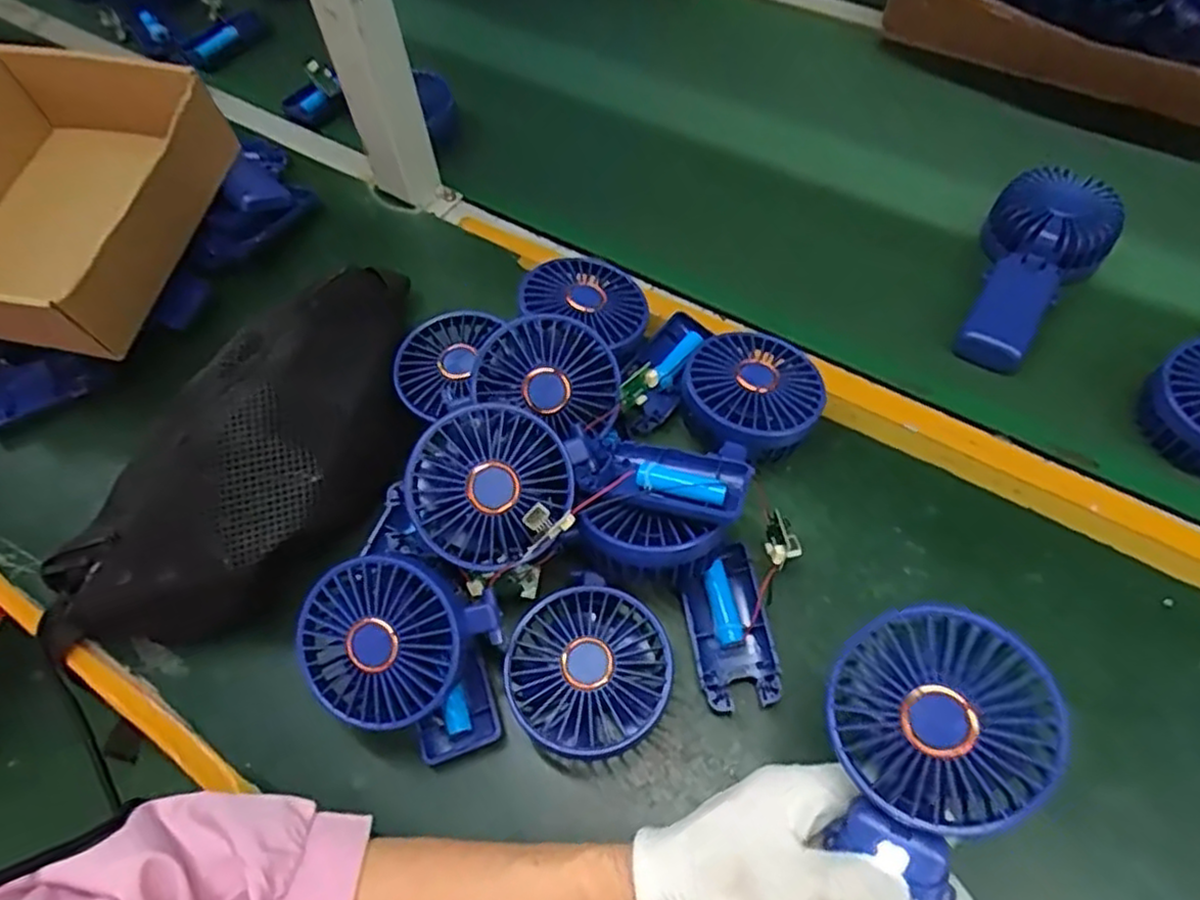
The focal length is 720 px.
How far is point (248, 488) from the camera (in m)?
0.397
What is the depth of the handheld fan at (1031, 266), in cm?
52.8
